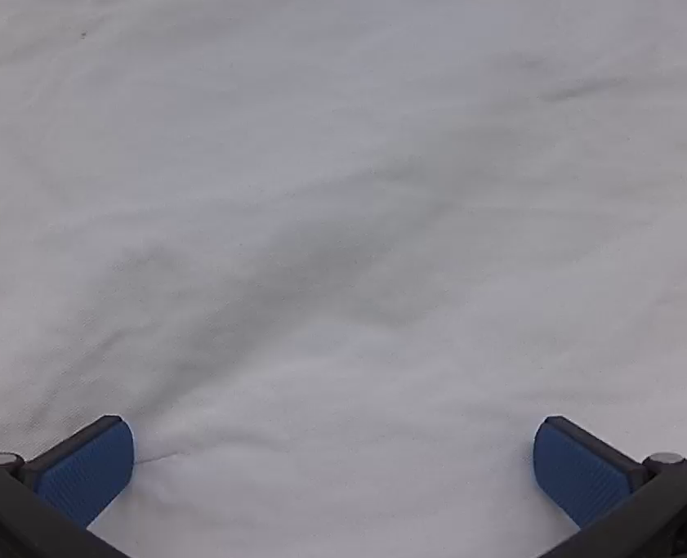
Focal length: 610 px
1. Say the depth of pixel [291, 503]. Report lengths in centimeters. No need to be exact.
Approximately 14 cm
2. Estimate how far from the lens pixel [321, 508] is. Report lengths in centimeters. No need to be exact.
Approximately 14 cm
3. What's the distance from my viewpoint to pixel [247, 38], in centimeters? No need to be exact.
Approximately 20 cm
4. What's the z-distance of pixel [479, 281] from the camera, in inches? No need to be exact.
Approximately 6 in
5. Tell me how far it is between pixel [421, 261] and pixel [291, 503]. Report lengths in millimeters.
Approximately 73 mm
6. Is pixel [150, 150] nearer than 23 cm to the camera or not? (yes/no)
Yes
